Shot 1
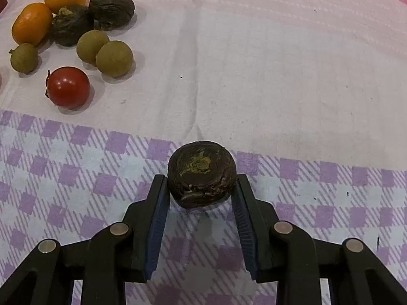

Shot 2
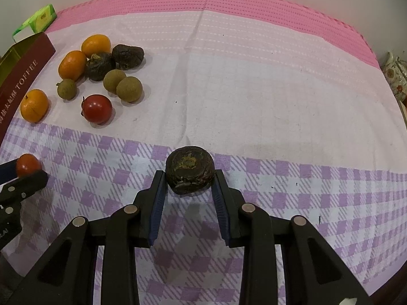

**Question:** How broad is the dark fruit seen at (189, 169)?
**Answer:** roughly 0.033 m

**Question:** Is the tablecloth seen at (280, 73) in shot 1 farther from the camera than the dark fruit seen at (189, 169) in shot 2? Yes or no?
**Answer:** yes

